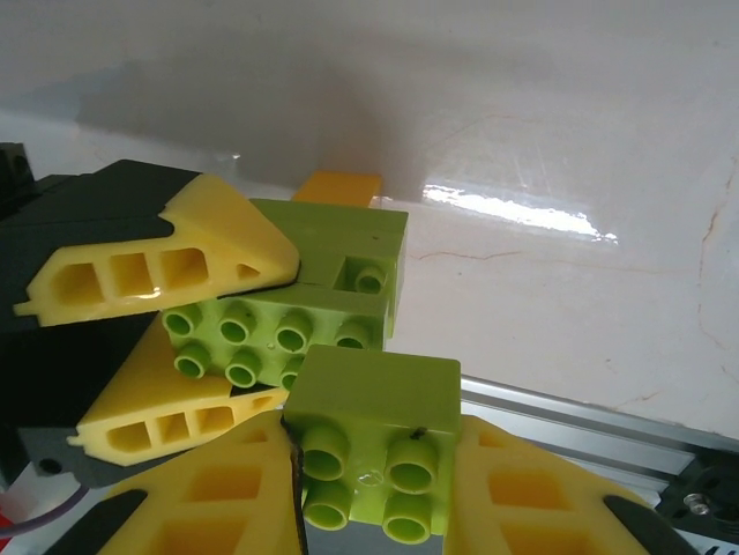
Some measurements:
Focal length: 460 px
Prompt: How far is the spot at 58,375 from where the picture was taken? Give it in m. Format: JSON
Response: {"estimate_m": 0.134}

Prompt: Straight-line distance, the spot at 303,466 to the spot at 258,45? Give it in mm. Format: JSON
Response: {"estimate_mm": 167}

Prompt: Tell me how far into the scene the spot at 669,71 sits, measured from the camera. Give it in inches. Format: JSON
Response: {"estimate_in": 6.4}

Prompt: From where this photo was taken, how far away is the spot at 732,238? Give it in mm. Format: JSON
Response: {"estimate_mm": 192}

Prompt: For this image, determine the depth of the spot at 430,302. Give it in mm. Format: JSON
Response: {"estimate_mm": 241}

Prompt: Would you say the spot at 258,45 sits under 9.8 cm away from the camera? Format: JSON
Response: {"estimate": false}

